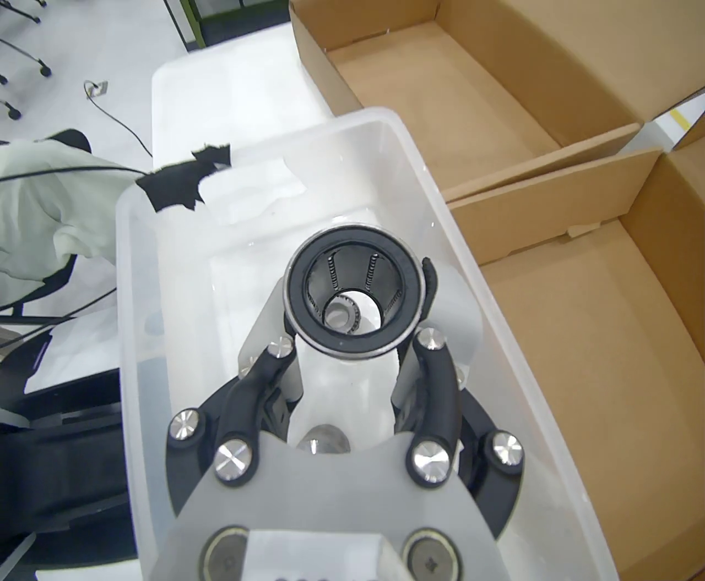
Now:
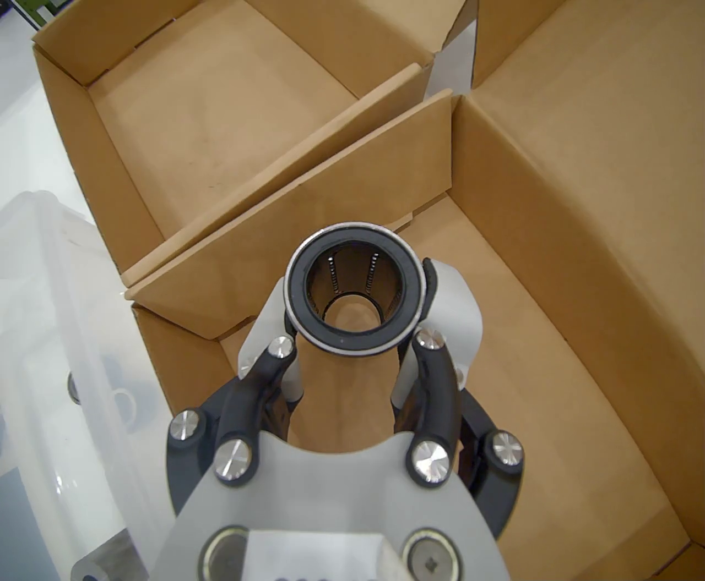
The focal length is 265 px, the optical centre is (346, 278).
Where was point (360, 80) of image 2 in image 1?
[561, 124]
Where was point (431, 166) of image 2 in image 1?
[626, 193]
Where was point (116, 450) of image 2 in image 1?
[493, 305]
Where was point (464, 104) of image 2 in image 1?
[664, 160]
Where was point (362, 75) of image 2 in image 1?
[566, 119]
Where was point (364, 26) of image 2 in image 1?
[590, 89]
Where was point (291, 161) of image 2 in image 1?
[560, 158]
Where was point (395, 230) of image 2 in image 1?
[585, 232]
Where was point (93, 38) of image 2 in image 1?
[330, 20]
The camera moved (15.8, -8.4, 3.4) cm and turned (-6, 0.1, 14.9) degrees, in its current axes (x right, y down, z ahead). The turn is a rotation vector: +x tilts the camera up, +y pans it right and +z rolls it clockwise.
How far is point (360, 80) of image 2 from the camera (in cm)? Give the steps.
In image 1: (561, 124)
Lens distortion: too large to triangulate
Estimated depth ≈ 19.7 cm
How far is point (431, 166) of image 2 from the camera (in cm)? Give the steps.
In image 1: (626, 193)
Lens distortion: too large to triangulate
Estimated depth ≈ 15.8 cm
